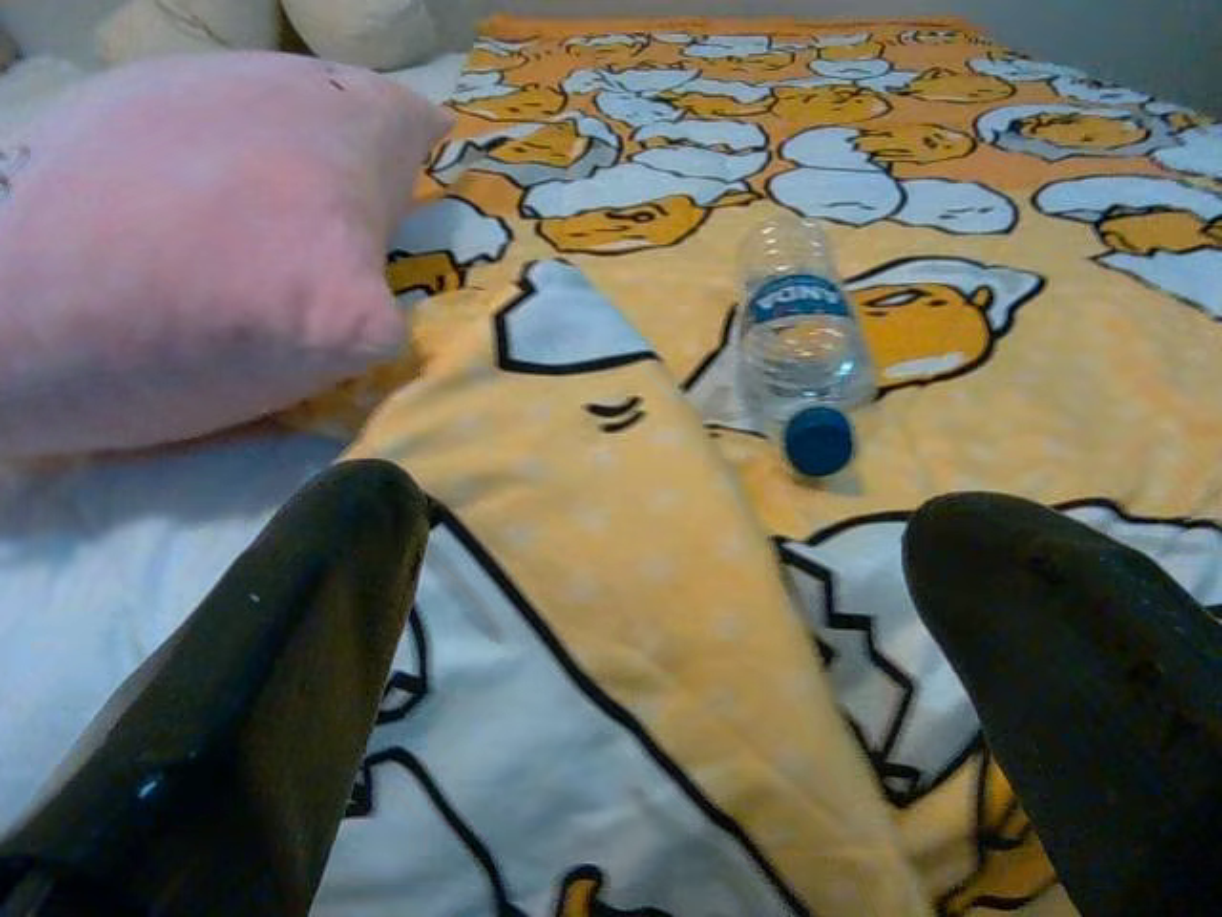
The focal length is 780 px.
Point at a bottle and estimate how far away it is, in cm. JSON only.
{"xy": [804, 362], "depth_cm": 35.3}
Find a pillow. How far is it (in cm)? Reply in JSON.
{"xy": [201, 209], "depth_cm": 30.2}
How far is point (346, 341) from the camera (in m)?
0.295
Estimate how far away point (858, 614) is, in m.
0.287
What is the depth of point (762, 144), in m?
0.729
